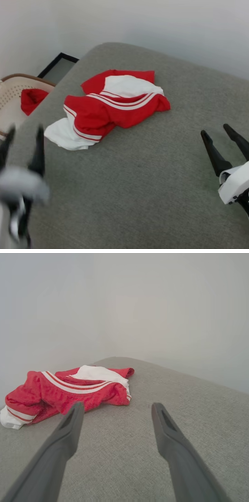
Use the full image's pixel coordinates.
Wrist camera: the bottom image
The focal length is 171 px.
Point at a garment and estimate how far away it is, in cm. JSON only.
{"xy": [60, 391], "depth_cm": 30.6}
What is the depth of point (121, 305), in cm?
68.2
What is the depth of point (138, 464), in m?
0.209
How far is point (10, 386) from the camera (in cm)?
81.1
